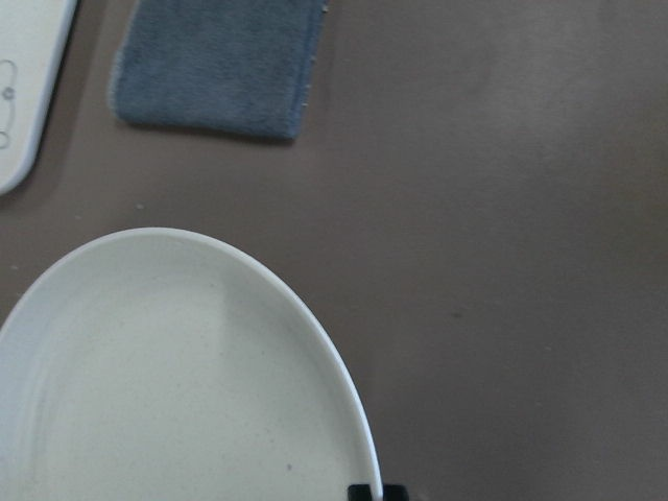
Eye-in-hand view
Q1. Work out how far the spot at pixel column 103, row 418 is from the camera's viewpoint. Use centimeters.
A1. The camera is 22.0 centimeters from the spot at pixel column 103, row 418.

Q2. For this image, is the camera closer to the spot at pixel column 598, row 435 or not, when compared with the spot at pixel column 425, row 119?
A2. Yes

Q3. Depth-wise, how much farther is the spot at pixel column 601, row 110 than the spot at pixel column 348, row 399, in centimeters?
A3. Around 6.7 centimeters deeper.

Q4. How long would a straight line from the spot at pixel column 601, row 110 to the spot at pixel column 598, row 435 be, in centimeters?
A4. Somewhere around 16.6 centimeters.

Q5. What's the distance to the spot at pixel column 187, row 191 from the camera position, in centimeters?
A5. It's about 29.6 centimeters away.

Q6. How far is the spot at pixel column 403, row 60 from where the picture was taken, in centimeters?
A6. About 28.1 centimeters from the camera.

